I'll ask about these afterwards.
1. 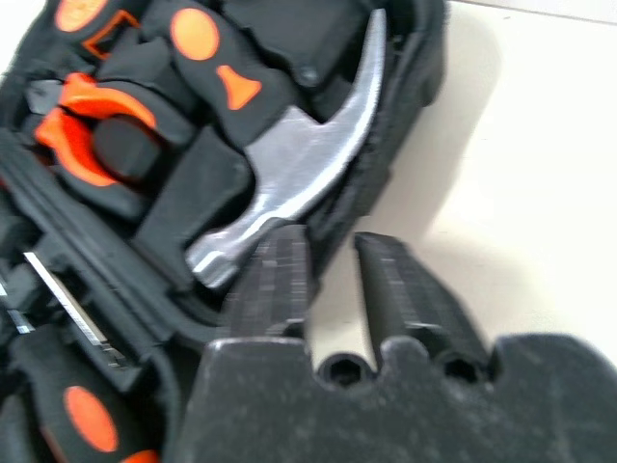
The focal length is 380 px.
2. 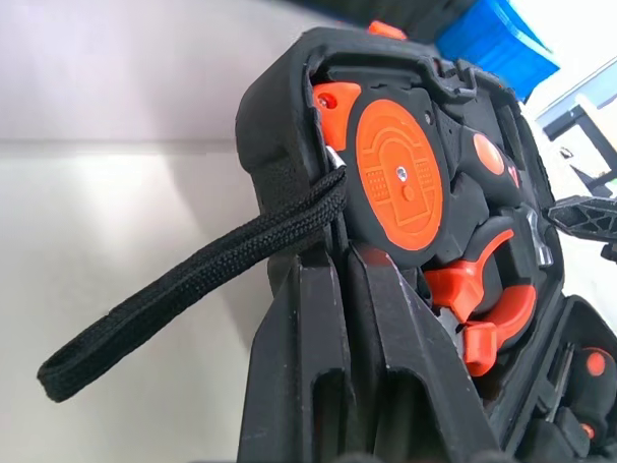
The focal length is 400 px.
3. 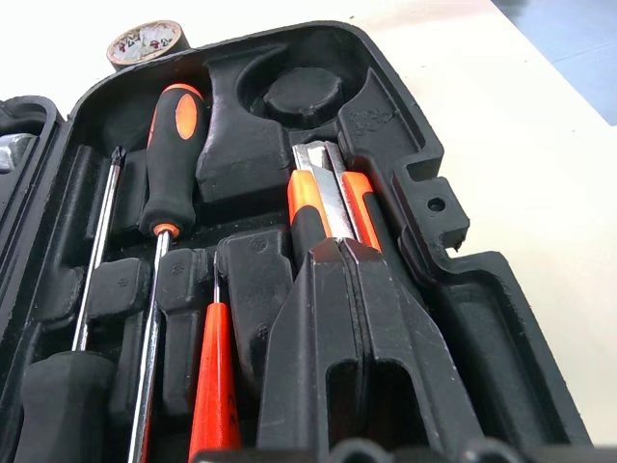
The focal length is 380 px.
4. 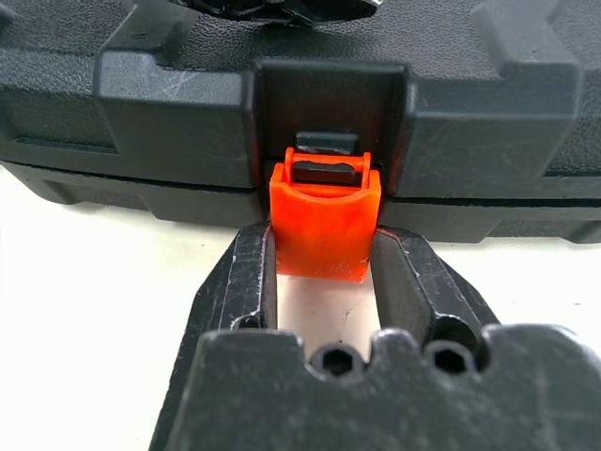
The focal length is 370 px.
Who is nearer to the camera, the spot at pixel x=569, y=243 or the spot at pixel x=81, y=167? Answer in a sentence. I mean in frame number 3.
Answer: The closer one is the spot at pixel x=569, y=243.
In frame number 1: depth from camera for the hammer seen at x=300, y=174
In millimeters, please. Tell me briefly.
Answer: Estimated at 123 millimetres.
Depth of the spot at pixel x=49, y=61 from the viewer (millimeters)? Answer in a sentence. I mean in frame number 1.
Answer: I'd say 199 millimetres.
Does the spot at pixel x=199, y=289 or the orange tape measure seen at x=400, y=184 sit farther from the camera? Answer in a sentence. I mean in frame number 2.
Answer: The orange tape measure seen at x=400, y=184 sits farther back.
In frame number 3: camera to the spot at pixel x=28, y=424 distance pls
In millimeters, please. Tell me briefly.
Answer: Somewhere near 92 millimetres.
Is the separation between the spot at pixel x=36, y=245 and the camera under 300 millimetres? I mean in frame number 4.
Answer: Yes.
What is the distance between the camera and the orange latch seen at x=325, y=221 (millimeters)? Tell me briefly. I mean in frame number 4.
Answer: 91 millimetres.
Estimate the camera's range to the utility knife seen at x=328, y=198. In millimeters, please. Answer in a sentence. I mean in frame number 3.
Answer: The utility knife seen at x=328, y=198 sits about 121 millimetres away.
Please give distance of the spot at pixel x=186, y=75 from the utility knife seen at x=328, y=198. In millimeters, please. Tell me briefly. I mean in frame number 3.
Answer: Best guess: 116 millimetres.
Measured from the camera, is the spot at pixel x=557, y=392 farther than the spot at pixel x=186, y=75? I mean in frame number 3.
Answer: No.
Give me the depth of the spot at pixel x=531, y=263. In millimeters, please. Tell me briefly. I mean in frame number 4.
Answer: About 121 millimetres from the camera.
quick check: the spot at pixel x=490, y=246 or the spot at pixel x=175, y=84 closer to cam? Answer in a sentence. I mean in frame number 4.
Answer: The spot at pixel x=175, y=84 is closest.
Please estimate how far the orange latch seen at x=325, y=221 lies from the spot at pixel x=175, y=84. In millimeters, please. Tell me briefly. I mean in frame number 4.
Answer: 47 millimetres
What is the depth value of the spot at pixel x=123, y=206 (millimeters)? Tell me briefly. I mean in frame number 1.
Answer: Somewhere near 151 millimetres.
